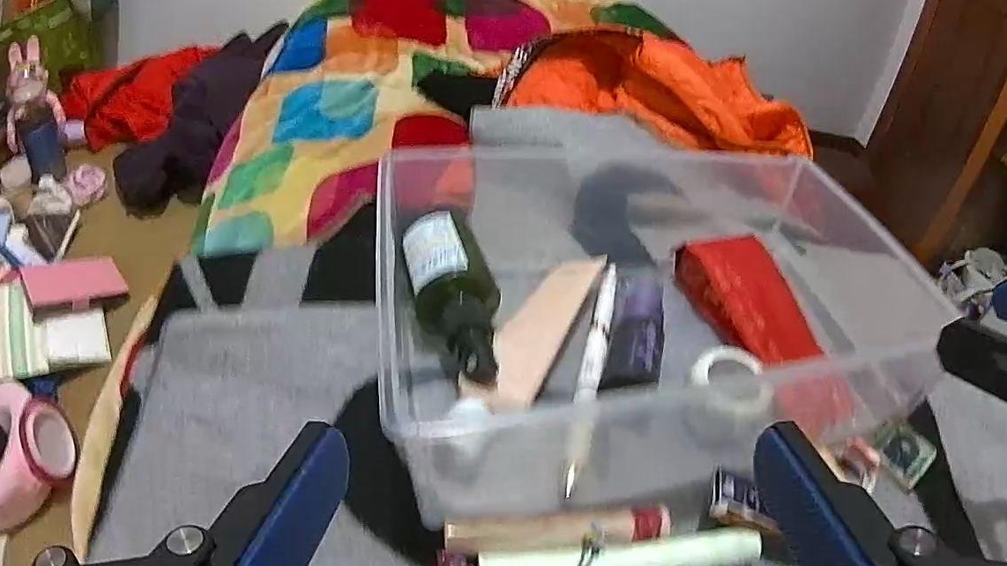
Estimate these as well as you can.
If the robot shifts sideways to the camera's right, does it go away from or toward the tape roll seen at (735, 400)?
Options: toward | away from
toward
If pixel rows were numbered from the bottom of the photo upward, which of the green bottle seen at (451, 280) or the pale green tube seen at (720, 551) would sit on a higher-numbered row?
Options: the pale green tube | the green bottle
the green bottle
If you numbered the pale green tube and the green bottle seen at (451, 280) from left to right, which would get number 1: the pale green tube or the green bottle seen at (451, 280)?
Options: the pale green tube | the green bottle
the green bottle
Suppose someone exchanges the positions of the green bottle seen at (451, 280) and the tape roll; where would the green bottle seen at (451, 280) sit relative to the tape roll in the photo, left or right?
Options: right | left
right
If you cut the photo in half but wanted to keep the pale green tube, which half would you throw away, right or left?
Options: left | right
left
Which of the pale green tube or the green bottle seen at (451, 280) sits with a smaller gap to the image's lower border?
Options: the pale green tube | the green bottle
the pale green tube
